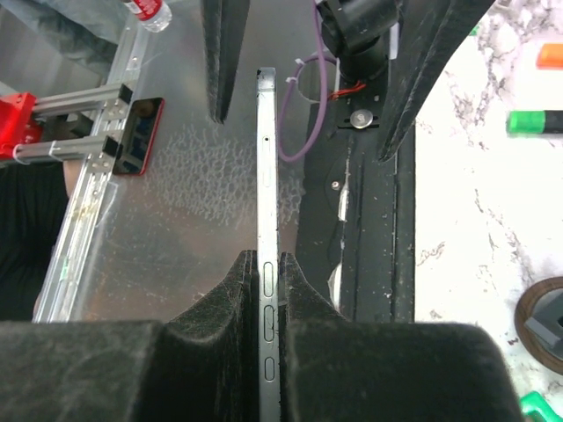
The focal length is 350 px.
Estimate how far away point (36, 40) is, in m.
1.929
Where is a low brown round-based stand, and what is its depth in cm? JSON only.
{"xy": [540, 289], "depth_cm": 34.1}
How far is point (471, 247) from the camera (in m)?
0.382
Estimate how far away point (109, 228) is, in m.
0.600
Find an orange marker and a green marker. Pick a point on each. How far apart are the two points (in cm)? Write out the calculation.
Orange marker: pixel (550, 59), depth ≈ 40.4 cm
Green marker: pixel (548, 120), depth ≈ 37.9 cm
Offset in the image plane ≈ 8.3 cm
Depth offset = 40.4 − 37.9 = 2.5 cm
Distance = √(offset in the image plane² + depth offset²) = √(8.3² + 2.5²) = 8.7 cm
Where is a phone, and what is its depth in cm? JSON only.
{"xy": [145, 112], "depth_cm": 65.2}
